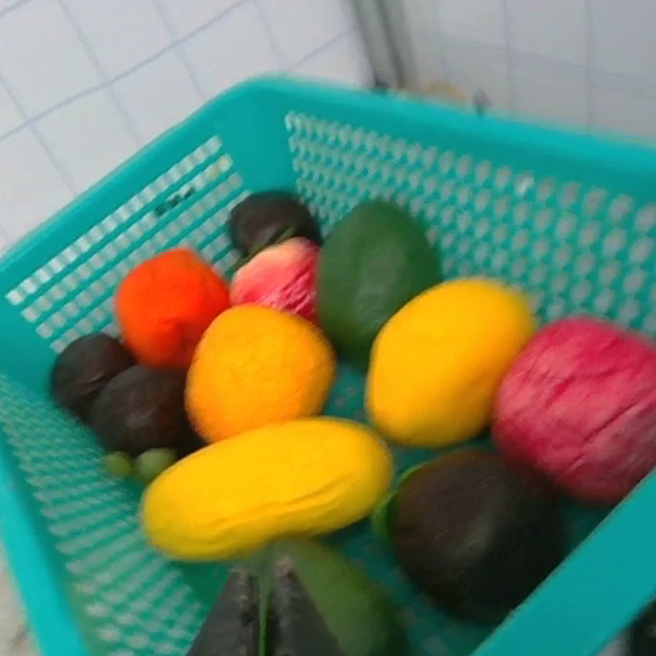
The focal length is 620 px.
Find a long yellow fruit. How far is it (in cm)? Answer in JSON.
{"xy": [312, 475], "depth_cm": 24.4}
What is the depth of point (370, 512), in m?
0.252
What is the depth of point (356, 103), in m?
0.315
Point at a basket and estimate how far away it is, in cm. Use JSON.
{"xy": [619, 232], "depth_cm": 22.4}
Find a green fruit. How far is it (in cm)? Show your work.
Pixel: (378, 260)
Edges: (323, 328), (416, 219)
Span in pixels = √((416 − 323)² + (328 − 219)²) = 143 px
Actual span ≈ 6.9 cm
Depth = focal length × actual span ÷ span in pixels = 620 × 6.9 ÷ 143 = 29.9 cm
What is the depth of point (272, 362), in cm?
28.5
